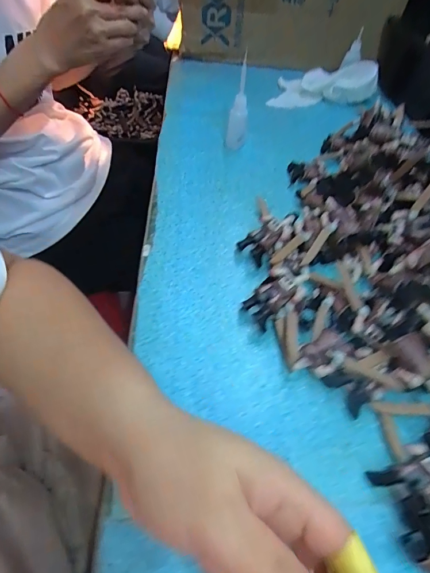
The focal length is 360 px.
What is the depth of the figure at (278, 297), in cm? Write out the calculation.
Edge pixels: (308, 271), (258, 328)
Actual span ≈ 6.7 cm
Span in the image = √((308 − 258)² + (328 − 271)²) = 76 px
Distance from the camera = focal length × actual span ÷ span in the image = 360 × 6.7 ÷ 76 = 31.7 cm
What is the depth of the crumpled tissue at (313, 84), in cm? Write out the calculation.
Edge pixels: (265, 103), (377, 82)
Actual span ≈ 18.7 cm
Span in the image = √((377 − 265)² + (103 − 82)²) = 114 px
Distance from the camera = focal length × actual span ÷ span in the image = 360 × 18.7 ÷ 114 = 59.1 cm
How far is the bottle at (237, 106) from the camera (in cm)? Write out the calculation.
Edge pixels: (247, 50), (230, 149)
Actual span ≈ 13.0 cm
Span in the image = √((247 − 230)² + (149 − 50)²) = 100 px
Distance from the camera = focal length × actual span ÷ span in the image = 360 × 13.0 ÷ 100 = 46.8 cm
